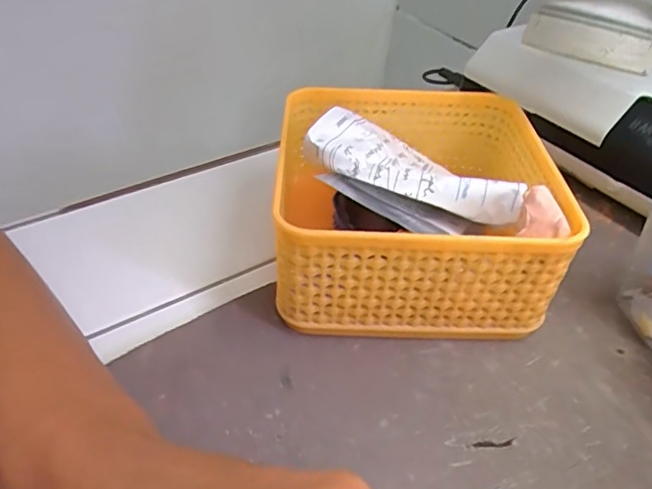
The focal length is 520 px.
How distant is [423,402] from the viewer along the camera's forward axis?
0.220 m

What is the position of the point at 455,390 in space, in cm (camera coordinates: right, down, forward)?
(5.7, 6.3, 22.5)

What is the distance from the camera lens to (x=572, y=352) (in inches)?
9.59

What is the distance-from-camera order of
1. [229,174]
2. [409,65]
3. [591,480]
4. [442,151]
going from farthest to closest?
[409,65]
[229,174]
[442,151]
[591,480]

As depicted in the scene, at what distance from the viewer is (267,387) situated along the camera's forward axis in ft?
0.723

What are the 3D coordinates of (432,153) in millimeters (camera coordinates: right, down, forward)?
(67, -57, 324)

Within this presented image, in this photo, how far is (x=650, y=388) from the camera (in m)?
0.228

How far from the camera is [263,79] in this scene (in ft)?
1.633

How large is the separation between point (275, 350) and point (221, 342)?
26mm

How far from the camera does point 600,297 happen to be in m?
0.268

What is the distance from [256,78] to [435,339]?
0.333 metres

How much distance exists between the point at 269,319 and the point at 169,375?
5.1 centimetres

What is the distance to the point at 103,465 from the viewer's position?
14.4 cm

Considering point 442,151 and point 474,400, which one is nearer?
point 474,400

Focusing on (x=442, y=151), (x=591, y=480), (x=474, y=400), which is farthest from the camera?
(x=442, y=151)

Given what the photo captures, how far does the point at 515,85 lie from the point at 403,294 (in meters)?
0.197

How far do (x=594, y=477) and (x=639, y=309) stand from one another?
0.090 metres

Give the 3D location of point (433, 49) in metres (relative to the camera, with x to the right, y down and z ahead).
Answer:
(0.122, -0.221, 0.585)

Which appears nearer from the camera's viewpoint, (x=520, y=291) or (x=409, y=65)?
(x=520, y=291)

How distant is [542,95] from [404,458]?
24.8cm

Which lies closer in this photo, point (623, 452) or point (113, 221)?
point (623, 452)

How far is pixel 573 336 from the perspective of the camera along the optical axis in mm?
250

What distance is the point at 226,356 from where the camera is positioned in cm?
23.4
